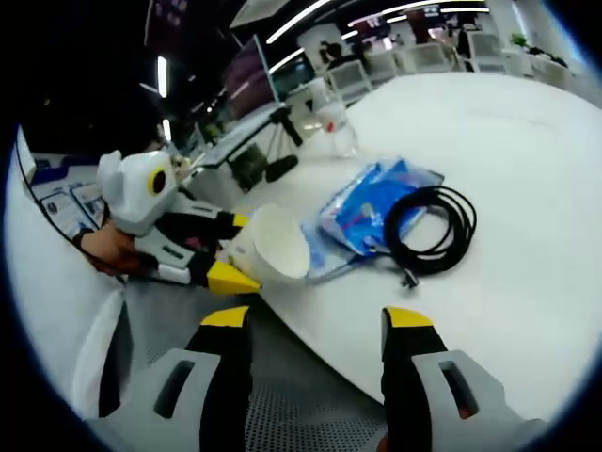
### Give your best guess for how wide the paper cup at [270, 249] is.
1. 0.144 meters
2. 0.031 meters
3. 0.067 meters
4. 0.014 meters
3.

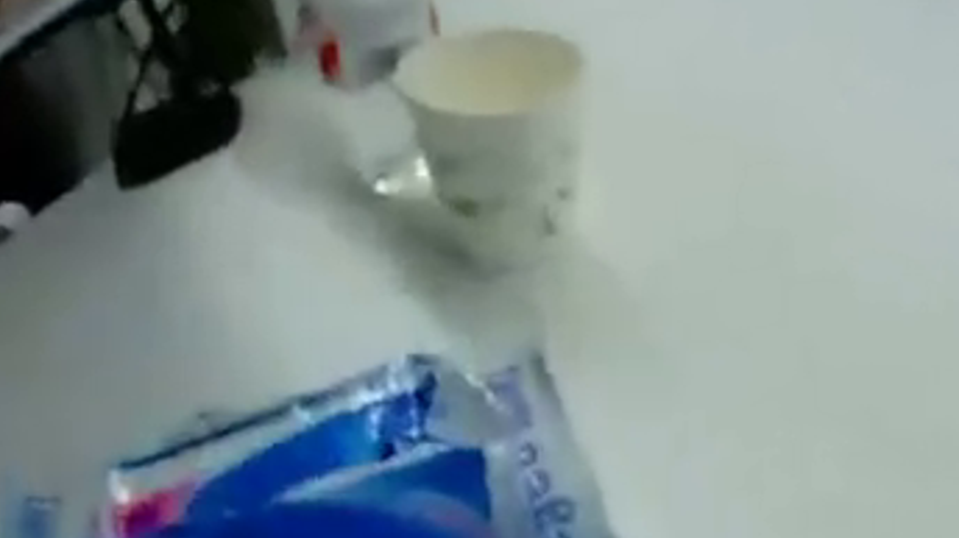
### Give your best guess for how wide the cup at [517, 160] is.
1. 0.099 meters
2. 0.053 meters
2.

